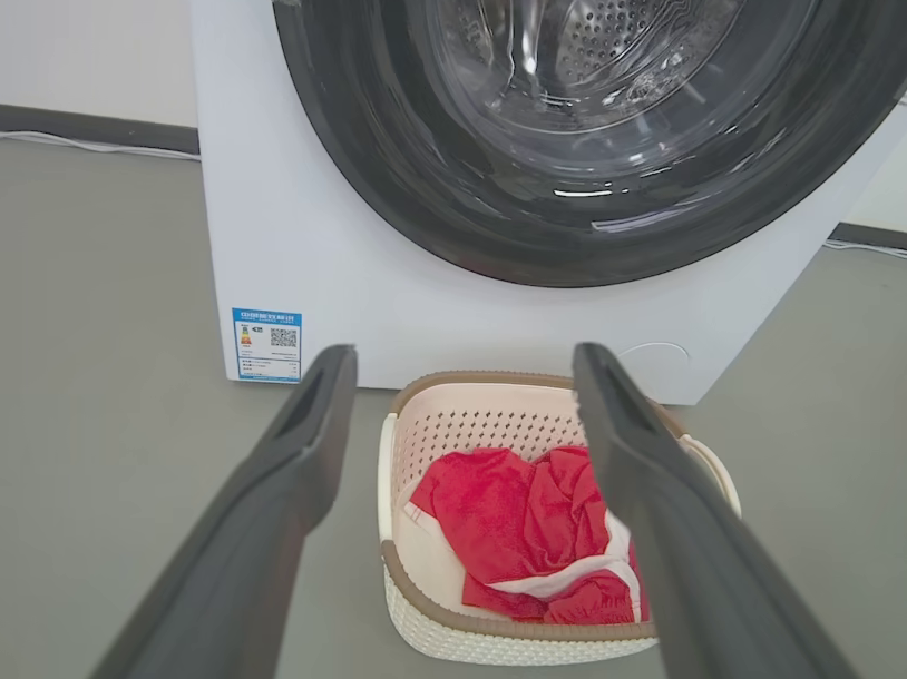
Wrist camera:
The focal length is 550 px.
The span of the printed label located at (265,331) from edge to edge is 7.1cm.
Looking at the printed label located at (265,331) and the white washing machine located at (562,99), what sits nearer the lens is the white washing machine.
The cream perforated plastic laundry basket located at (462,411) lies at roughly 58.1cm from the camera.
